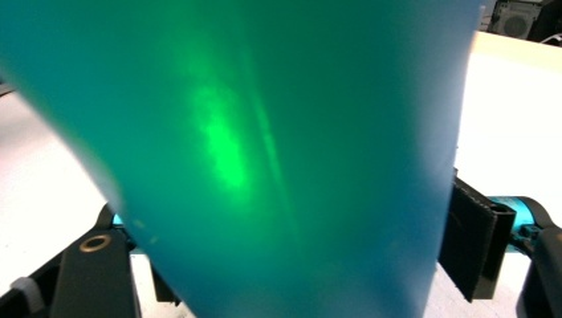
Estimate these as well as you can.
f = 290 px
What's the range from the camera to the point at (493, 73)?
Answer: ~240 millimeters
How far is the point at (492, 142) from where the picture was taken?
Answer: ~185 millimeters
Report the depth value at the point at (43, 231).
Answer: ~201 millimeters
